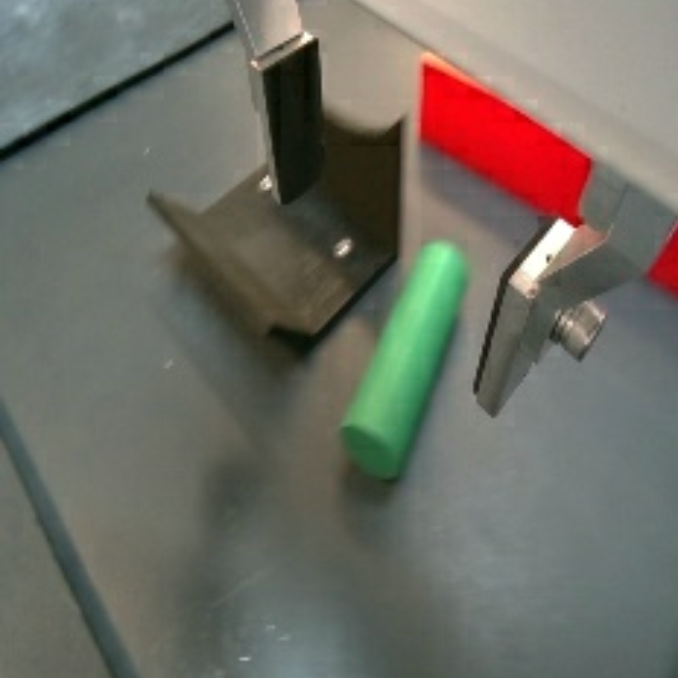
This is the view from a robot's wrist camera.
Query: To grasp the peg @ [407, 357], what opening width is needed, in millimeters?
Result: 33 mm
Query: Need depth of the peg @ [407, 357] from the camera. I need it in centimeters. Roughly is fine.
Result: 22 cm
